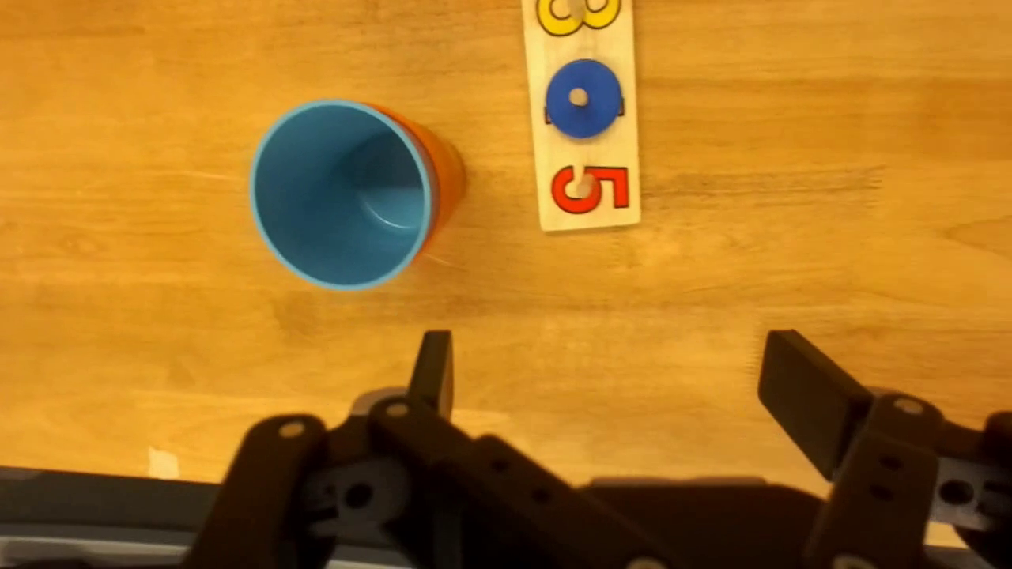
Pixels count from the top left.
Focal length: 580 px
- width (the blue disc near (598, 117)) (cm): 3.8
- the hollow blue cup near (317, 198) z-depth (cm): 28.9
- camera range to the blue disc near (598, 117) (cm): 29.1
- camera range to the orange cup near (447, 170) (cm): 28.4
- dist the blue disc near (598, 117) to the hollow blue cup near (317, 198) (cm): 14.7
